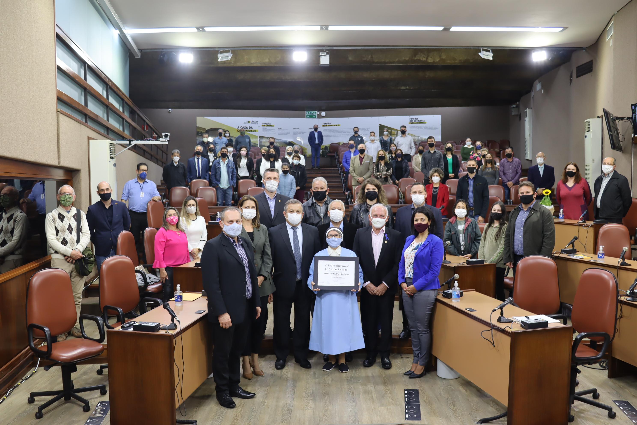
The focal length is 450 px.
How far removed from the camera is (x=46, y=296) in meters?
3.54

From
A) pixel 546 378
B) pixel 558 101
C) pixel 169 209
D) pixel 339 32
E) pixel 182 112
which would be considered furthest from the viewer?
pixel 182 112

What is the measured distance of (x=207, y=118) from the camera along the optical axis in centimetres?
1380

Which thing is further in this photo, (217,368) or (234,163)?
(234,163)

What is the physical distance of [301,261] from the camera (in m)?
4.08

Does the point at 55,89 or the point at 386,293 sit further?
the point at 55,89

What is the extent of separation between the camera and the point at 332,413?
131 inches

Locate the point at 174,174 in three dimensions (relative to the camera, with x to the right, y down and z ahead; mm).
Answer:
(-2761, -737, 8547)

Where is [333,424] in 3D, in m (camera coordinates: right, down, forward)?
(0.11, 1.50, 3.15)

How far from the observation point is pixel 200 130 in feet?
45.1

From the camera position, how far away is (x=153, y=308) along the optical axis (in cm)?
491

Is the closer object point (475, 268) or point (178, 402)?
point (178, 402)

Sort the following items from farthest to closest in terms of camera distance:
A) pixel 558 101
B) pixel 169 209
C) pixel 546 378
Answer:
pixel 558 101 → pixel 169 209 → pixel 546 378

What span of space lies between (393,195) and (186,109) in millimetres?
9906

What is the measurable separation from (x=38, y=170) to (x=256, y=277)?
288 cm

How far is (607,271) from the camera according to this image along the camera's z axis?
3.48 metres

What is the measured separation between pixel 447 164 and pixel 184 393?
7318 mm

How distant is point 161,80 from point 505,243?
1077 centimetres

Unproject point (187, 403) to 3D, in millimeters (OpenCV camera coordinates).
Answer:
(-1023, 1488, 3471)

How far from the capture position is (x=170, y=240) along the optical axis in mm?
4836

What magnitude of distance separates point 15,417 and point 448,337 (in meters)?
3.32

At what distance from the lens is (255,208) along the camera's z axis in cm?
393

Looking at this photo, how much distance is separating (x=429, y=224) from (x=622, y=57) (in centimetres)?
654
